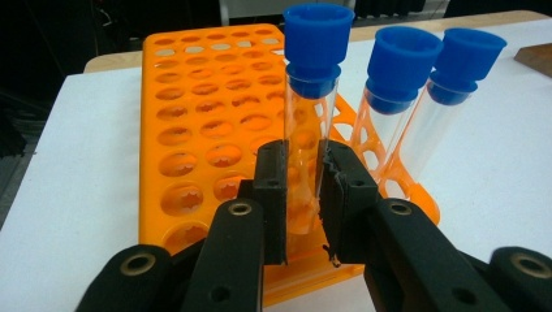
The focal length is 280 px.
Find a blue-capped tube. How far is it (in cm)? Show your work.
Location: (406, 47)
Edge pixels: (357, 153), (414, 29)
Size in pixels = √((414 - 357)² + (153 - 29)²) = 136 px
Actual size ≈ 3.7 cm
Depth = focal length · actual size / size in pixels = 280 · 3.7 / 136 = 7.6 cm
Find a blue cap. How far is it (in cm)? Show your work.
Location: (319, 22)
Edge pixels: (285, 51), (345, 51)
Size in pixels = 345 - 285 = 60 px
Actual size ≈ 1.3 cm
Depth = focal length · actual size / size in pixels = 280 · 1.3 / 60 = 6.1 cm
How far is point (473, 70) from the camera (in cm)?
8.1
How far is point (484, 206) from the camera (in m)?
0.182
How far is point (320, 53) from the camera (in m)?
0.060
